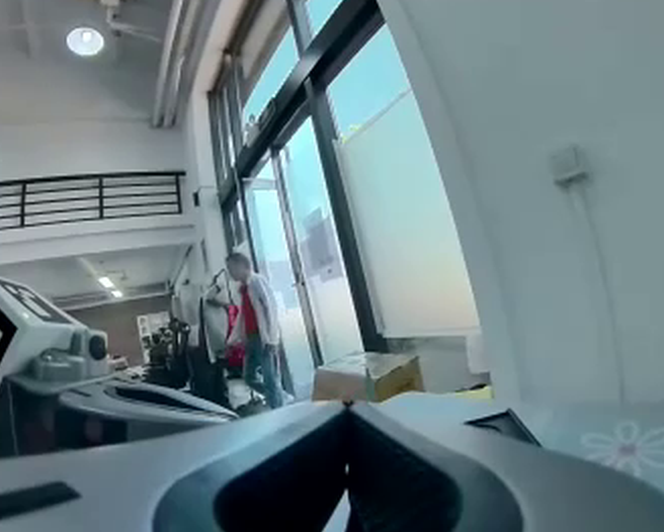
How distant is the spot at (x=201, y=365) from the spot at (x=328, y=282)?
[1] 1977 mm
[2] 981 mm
1
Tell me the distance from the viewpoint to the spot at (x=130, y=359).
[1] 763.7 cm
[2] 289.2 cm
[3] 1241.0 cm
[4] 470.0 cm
4
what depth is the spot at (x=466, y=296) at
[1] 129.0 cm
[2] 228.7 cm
1
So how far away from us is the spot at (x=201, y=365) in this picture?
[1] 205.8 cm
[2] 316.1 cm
2
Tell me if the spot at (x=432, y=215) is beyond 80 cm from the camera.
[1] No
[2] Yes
2
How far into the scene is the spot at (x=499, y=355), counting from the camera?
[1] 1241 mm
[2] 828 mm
2
